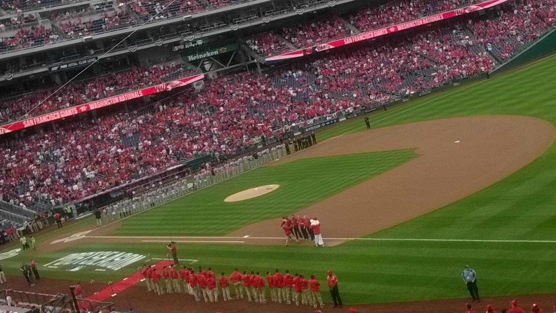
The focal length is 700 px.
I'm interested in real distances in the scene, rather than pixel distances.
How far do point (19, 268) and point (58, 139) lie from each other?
20484 millimetres

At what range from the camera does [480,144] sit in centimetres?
3284

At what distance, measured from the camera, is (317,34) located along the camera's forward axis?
66323 mm

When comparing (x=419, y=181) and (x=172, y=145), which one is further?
(x=172, y=145)

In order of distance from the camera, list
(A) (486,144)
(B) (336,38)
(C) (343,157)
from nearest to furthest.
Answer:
(A) (486,144) → (C) (343,157) → (B) (336,38)

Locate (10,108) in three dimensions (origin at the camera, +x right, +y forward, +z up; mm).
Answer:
(-20458, 55989, 3729)

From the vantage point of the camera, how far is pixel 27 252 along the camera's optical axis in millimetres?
38559

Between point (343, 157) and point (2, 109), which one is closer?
point (343, 157)

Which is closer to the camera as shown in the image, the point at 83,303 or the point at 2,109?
the point at 83,303

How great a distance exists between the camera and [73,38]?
5867cm

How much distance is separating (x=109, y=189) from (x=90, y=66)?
57.0 ft

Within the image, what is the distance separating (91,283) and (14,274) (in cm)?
733

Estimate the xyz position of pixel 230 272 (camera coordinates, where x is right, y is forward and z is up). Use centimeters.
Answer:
(-167, 2553, -413)

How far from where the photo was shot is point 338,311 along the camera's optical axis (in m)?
19.5

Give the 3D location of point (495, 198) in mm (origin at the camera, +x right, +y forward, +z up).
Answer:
(7569, 24102, -1462)

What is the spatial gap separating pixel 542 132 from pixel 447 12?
121 ft

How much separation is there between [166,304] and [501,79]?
35894 millimetres

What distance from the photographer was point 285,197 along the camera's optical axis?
112 feet

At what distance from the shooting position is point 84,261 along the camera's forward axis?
109ft

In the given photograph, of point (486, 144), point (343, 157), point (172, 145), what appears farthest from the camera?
point (172, 145)

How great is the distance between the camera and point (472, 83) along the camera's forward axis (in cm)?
5499

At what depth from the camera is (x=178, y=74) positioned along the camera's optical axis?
60.4 metres

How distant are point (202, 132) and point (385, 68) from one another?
57.9 feet
